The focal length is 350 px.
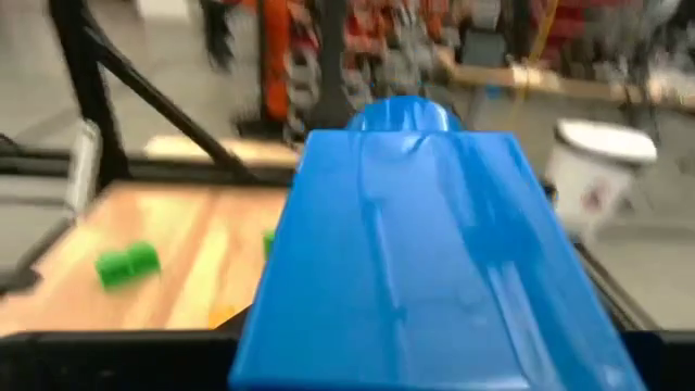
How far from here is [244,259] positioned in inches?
18.84

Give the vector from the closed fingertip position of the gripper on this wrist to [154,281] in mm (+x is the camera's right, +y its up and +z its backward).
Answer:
(-249, -85, -319)

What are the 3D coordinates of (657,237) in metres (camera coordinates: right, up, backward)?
(1.924, -0.249, -2.169)

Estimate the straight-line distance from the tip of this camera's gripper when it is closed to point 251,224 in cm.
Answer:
46.4

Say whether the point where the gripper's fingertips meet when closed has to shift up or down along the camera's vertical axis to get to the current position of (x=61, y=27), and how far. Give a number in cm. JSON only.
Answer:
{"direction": "up", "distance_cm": 24.4}

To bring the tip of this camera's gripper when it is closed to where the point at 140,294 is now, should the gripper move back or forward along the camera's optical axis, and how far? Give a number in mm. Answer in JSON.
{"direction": "forward", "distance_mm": 301}

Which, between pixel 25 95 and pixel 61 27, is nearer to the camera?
pixel 61 27

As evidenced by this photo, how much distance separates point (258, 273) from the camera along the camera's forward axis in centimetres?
46.1

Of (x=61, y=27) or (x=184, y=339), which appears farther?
(x=61, y=27)

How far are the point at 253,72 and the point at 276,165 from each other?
212.5cm

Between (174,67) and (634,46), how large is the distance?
4.253 metres

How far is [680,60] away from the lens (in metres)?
2.728

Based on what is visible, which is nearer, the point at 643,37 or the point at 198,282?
the point at 198,282

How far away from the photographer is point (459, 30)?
2.046 m

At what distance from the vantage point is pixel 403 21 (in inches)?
77.22

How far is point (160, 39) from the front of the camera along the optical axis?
4788mm

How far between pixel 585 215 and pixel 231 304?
6.853ft

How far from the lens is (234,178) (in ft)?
2.017

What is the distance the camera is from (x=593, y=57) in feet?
8.054

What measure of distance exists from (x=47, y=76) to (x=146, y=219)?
3908 mm

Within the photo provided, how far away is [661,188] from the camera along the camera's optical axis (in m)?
2.786

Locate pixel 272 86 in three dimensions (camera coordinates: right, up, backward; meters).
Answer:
(-0.566, 0.814, -2.571)

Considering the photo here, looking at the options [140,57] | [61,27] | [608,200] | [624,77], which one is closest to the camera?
[61,27]

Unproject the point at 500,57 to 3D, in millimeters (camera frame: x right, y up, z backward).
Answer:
(883, 821, -2041)

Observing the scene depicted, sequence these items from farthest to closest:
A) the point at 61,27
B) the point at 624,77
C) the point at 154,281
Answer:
the point at 624,77
the point at 61,27
the point at 154,281

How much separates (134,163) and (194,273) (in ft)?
0.971

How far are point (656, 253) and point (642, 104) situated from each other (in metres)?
1.064
